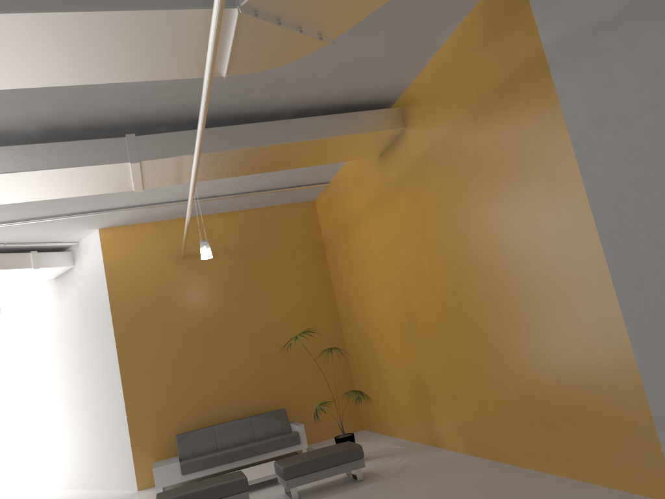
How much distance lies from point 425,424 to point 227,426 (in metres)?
3.52

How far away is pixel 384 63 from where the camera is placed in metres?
6.33

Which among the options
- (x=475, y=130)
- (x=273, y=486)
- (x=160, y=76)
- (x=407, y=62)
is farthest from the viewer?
(x=273, y=486)

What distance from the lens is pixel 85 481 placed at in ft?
35.4

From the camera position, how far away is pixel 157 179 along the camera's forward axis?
6.96m

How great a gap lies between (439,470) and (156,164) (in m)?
4.74

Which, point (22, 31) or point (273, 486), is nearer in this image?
point (22, 31)

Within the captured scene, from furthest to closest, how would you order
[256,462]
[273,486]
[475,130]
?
[256,462] > [273,486] > [475,130]

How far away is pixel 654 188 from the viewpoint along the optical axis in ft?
13.9

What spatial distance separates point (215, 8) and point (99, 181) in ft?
12.3

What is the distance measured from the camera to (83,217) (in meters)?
9.40

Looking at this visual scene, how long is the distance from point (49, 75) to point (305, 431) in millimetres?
7751

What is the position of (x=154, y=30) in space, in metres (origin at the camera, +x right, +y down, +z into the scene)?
(-1.29, -1.58, 4.18)

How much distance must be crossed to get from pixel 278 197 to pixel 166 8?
6795 millimetres

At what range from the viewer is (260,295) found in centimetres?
1074

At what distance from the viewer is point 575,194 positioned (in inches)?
184

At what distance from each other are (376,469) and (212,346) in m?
4.15

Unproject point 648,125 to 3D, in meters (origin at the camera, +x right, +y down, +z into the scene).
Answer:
(2.33, -0.91, 4.25)

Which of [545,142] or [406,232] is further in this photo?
[406,232]

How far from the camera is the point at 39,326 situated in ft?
39.8

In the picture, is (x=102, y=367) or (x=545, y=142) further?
(x=102, y=367)

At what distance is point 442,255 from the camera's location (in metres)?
6.90

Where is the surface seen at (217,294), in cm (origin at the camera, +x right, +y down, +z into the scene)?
(-210, 83, 1053)
